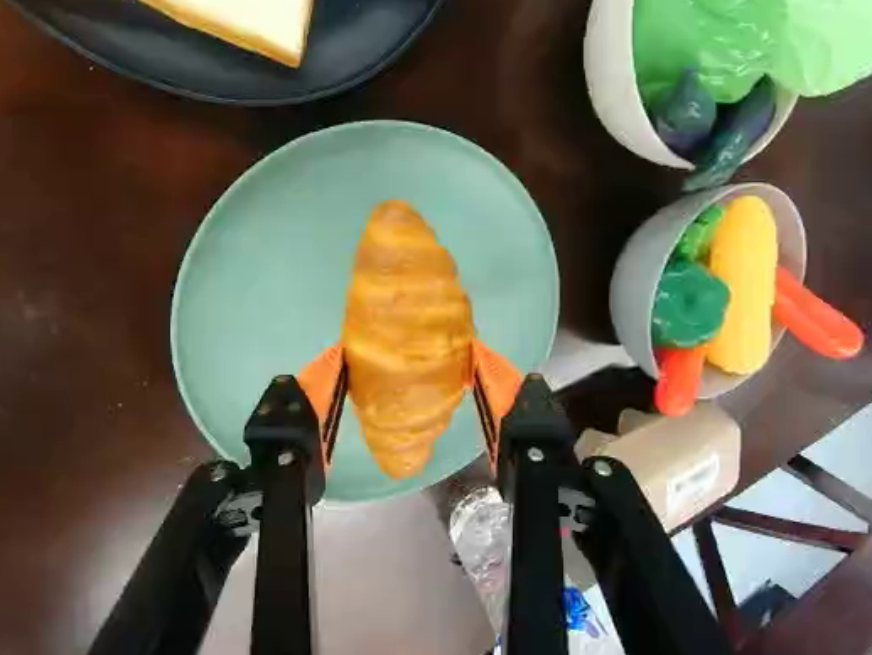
- Any idea how far the black plate near <376, 2> is from the green plate near <267, 262>?
- 0.159 m
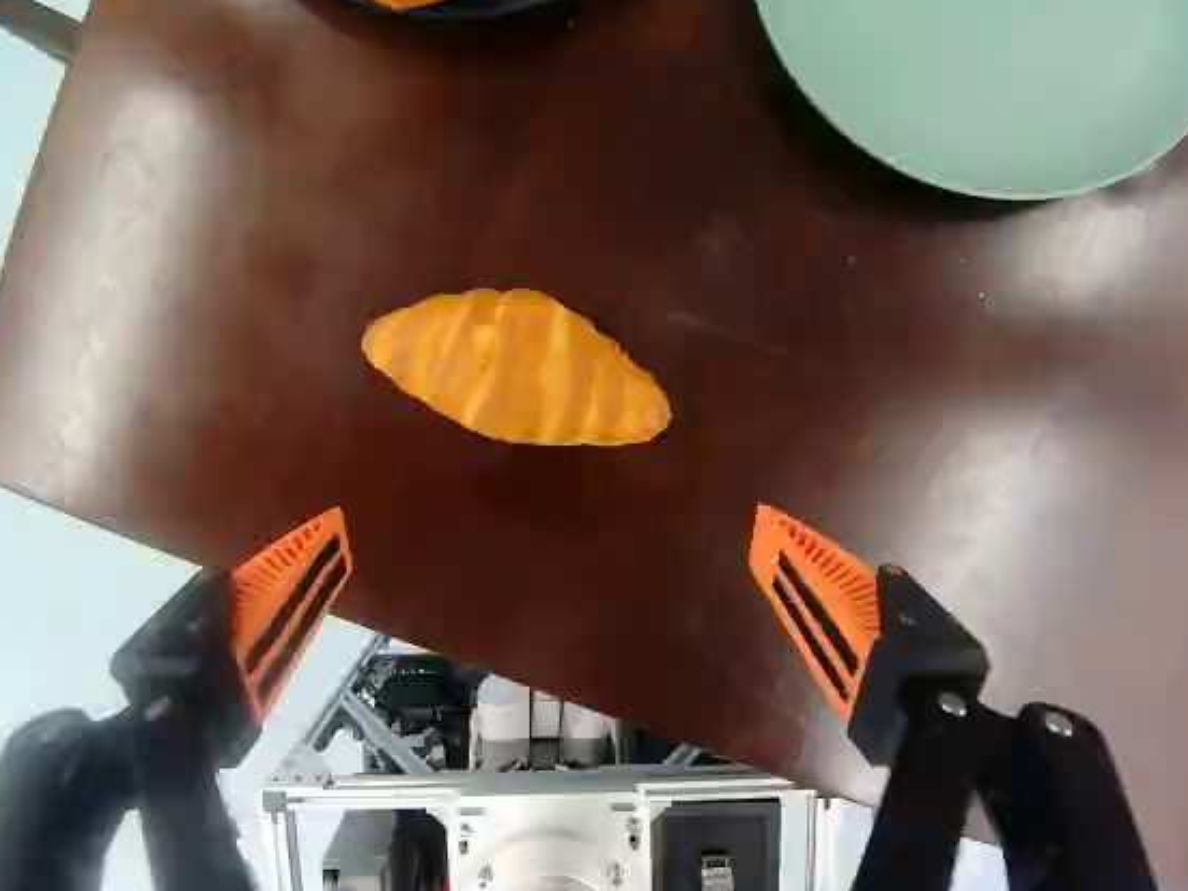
- Any idea how far the green plate near <1006, 37> is from the unmoved croissant near <513, 362>?
- 0.295 m
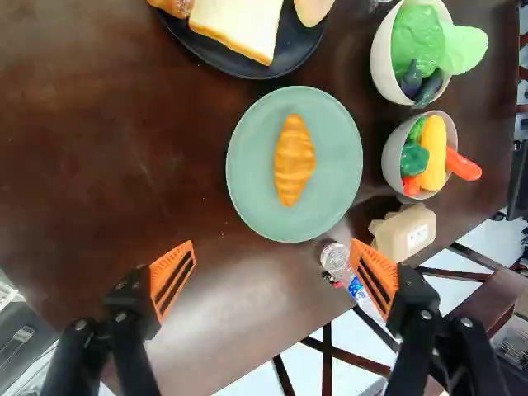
- Any idea how far the croissant near <294, 160> is from the black plate near <298, 40>?
- 0.179 m
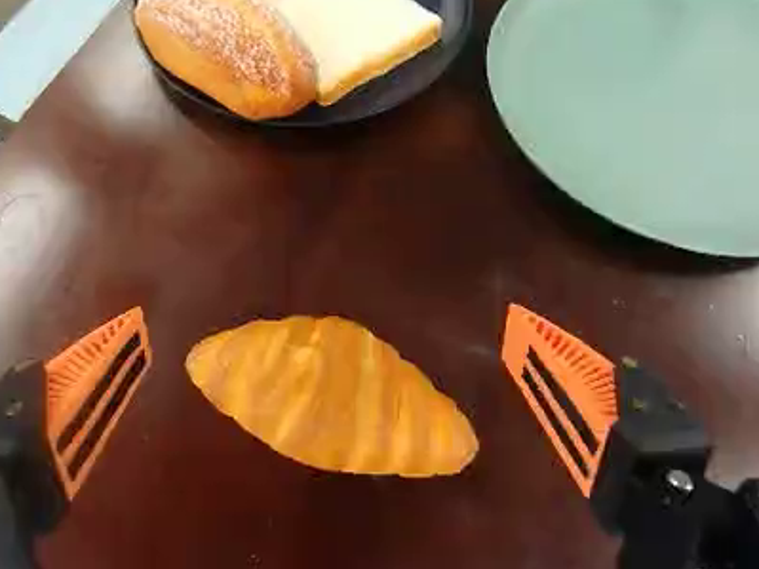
- Any idea how far the bread slice near <356, 21> is from the croissant near <314, 387>?
- 0.255 m
